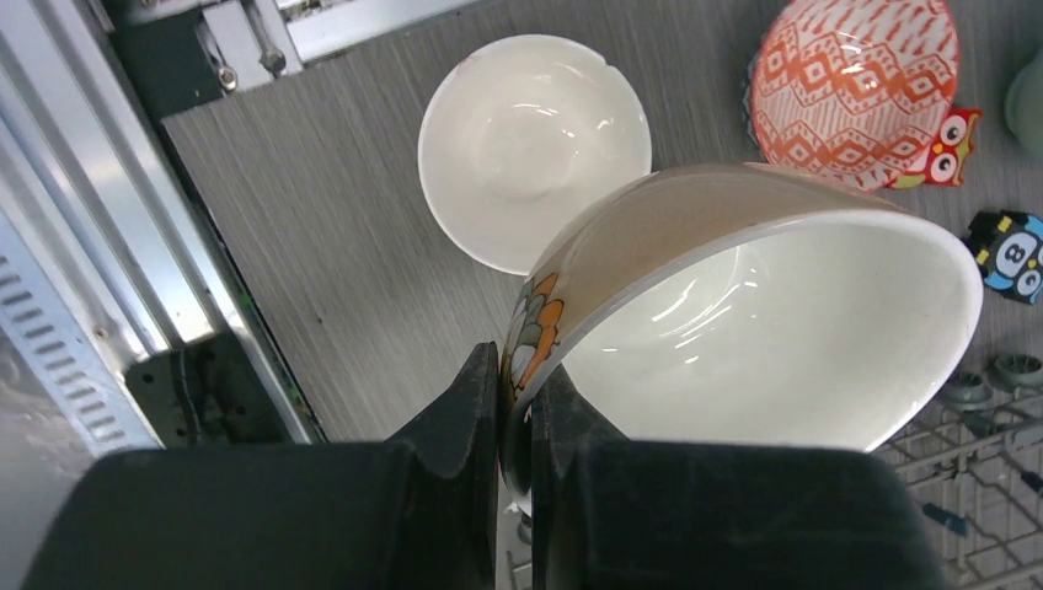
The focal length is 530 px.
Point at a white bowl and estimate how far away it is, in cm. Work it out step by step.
Pixel: (534, 129)
Edge pixels: (435, 216), (614, 67)
Size in pixels = sqrt((614 - 435)^2 + (216 - 67)^2) = 233 px
True size ≈ 11.4 cm
Distance = focal length * true size / size in pixels = 530 * 11.4 / 233 = 25.9 cm
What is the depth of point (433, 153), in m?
0.261
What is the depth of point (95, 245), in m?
0.305
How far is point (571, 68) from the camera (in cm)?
25.7
